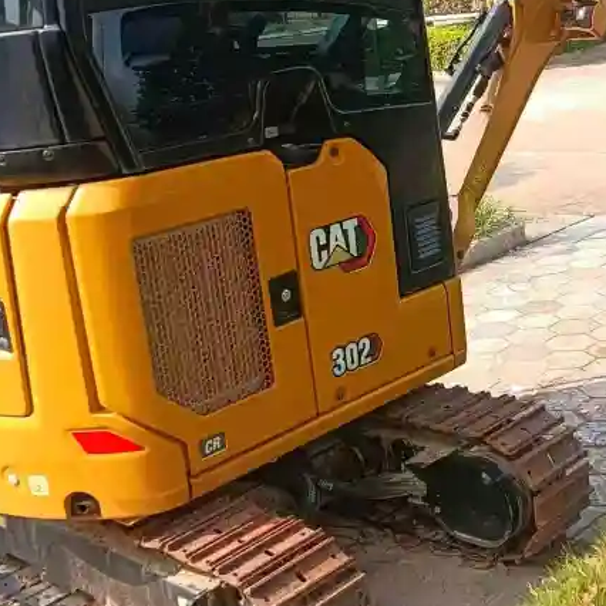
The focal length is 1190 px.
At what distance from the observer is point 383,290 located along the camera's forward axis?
454 cm

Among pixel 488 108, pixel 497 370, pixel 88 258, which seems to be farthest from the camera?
pixel 497 370

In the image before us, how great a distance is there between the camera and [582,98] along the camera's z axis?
58.5 feet

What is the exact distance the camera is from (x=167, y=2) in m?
3.69

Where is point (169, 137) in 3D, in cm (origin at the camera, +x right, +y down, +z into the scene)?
(-42, -53, 380)

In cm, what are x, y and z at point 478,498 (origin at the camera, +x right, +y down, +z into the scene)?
(70, 78, 478)

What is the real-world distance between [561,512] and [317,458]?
3.23 ft

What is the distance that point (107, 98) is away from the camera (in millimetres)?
3593

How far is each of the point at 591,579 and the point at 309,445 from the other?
1207mm

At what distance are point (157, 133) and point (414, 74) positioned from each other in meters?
1.28

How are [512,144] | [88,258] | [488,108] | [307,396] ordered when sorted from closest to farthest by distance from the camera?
1. [88,258]
2. [307,396]
3. [488,108]
4. [512,144]

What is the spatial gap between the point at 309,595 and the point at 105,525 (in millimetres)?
858

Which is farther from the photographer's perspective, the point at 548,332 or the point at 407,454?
the point at 548,332

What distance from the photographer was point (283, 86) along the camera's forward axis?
4095 millimetres

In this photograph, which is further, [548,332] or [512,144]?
[512,144]

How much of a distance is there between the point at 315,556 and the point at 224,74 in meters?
1.62

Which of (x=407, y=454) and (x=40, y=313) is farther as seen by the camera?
(x=407, y=454)

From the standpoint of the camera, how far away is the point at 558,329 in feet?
24.8

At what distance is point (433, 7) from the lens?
2551cm

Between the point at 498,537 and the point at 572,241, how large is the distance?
208 inches

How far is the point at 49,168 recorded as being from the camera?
370 centimetres

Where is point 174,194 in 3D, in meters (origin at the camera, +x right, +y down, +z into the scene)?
(-0.41, -0.35, 3.78)

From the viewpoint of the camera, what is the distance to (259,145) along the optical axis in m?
4.07
